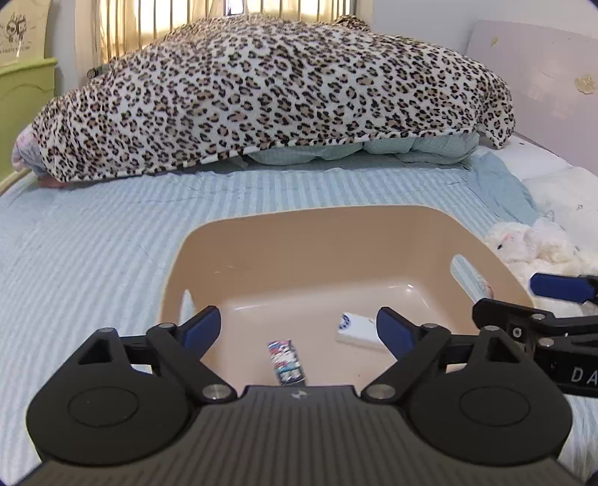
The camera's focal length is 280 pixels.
### Depth reading at the tan bin @ (x=299, y=239)?
30.3 cm

### I need to know which is nearer the camera, the surface at (x=405, y=116) or the surface at (x=317, y=362).
the surface at (x=317, y=362)

### How much is the distance from the surface at (x=317, y=362) to the tan bin @ (x=299, y=239)?
13.1 cm

### Can you see whether the surface at (x=228, y=373) or the surface at (x=385, y=124) is farther from the camera?
the surface at (x=385, y=124)

### Let me know the depth of the surface at (x=486, y=154).
67.8 cm

### Tell me the distance from the viewpoint to the surface at (x=76, y=344).
24.0 cm

